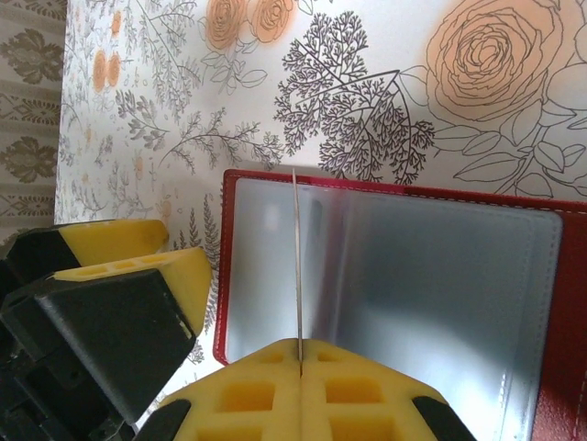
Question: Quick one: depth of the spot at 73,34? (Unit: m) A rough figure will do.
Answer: It's about 0.41 m away.

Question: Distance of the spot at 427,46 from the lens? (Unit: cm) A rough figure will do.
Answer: Somewhere near 12 cm.

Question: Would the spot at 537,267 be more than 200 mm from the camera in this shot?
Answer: no

